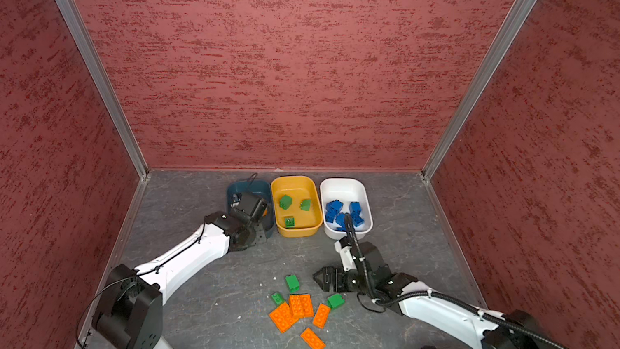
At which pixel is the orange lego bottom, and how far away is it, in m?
(308, 335), 0.831 m
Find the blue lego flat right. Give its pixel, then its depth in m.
(330, 213), 1.066 m
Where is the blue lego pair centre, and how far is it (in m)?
(332, 208), 1.049 m
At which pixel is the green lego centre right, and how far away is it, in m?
(293, 284), 0.905 m
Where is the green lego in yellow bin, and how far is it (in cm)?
(286, 201), 111.7 cm
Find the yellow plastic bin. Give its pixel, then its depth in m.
(297, 199), 1.133 m
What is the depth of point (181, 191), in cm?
117.8
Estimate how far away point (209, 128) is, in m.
1.108
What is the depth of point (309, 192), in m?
1.139
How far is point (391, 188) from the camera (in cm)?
118.8
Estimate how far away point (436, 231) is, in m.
1.061
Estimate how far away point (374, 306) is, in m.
0.892
